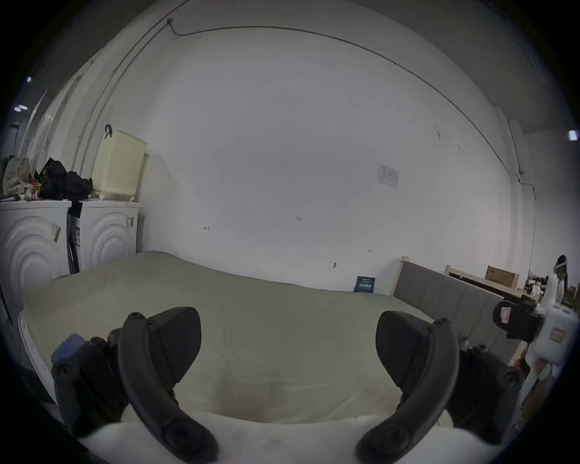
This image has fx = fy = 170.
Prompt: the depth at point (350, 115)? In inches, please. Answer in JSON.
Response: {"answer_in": 46.6}

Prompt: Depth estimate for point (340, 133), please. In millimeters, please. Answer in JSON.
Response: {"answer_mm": 1191}

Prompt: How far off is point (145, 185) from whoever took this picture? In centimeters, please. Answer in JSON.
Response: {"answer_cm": 108.8}

